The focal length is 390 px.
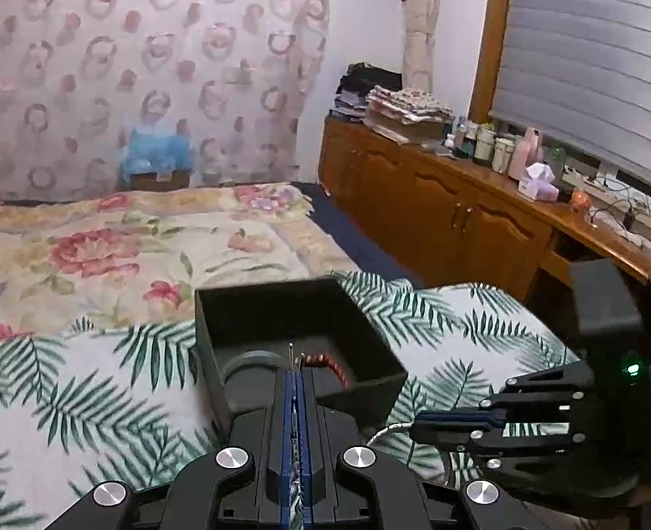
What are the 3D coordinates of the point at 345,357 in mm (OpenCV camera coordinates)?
(18, 80, 337)

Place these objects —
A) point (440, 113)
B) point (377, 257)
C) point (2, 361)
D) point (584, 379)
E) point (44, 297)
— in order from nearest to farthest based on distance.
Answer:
1. point (584, 379)
2. point (2, 361)
3. point (44, 297)
4. point (377, 257)
5. point (440, 113)

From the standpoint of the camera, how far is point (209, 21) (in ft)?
5.461

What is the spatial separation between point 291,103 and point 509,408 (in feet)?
6.992

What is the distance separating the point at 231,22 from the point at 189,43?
242mm

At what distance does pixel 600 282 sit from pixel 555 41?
6.246 feet

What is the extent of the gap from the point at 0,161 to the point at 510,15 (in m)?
2.683

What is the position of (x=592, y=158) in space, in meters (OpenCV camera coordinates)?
(1.205, -0.485, 1.423)

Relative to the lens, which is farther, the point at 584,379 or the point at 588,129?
the point at 588,129

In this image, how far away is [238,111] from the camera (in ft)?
6.454

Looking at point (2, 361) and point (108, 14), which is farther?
point (108, 14)

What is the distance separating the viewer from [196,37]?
66.22 inches

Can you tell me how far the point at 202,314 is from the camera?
28.0 cm

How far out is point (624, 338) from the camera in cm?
12.2

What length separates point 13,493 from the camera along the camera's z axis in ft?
0.524

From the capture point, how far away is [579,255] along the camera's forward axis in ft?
3.849

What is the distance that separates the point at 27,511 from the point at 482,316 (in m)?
0.491

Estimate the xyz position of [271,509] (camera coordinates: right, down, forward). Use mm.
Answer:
(-10, 49, 67)

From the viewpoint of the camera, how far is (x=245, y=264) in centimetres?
102.2

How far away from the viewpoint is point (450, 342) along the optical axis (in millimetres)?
397

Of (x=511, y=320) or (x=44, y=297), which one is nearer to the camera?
(x=511, y=320)

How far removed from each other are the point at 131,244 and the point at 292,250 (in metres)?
0.467

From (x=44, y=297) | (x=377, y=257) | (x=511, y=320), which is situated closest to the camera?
(x=511, y=320)
